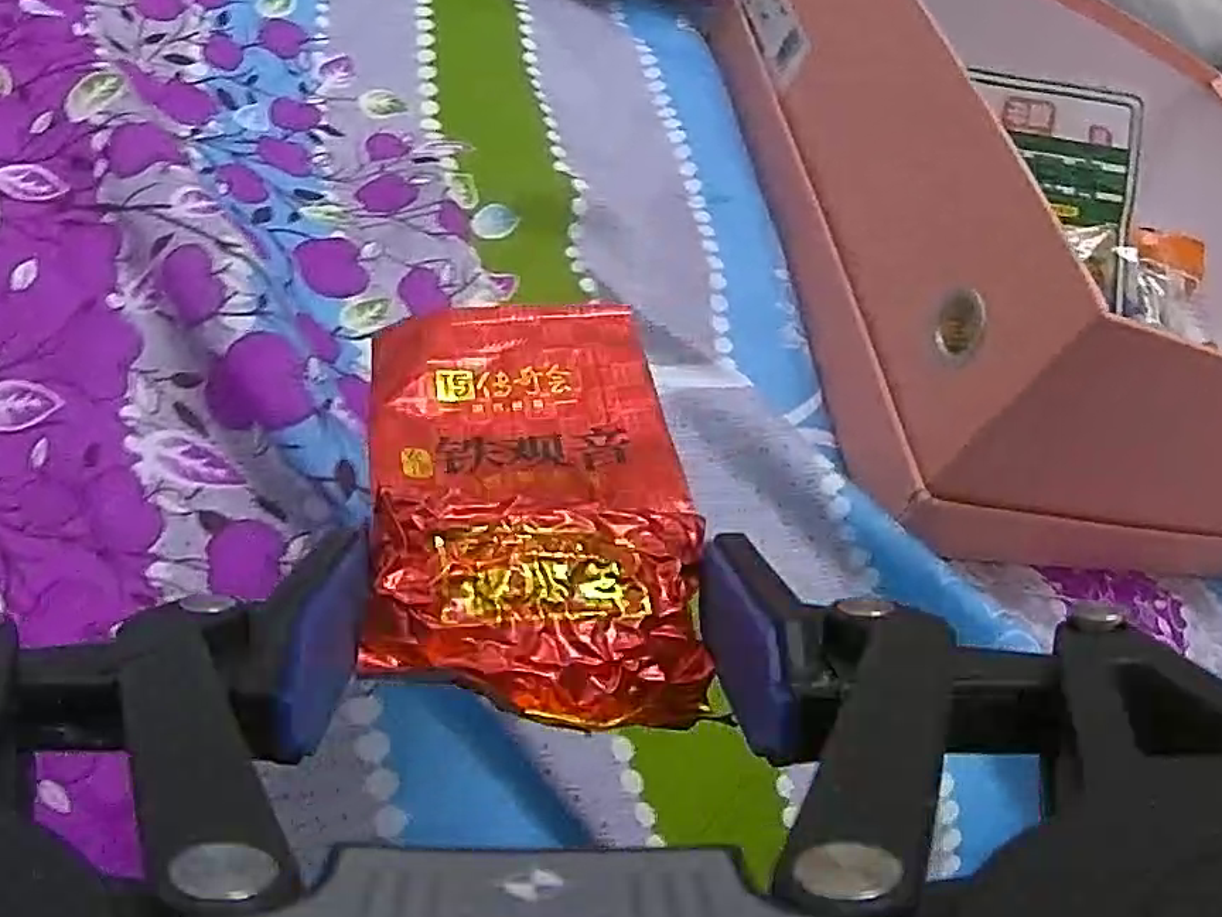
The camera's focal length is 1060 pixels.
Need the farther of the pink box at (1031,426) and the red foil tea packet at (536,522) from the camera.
the pink box
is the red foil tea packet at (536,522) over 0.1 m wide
no
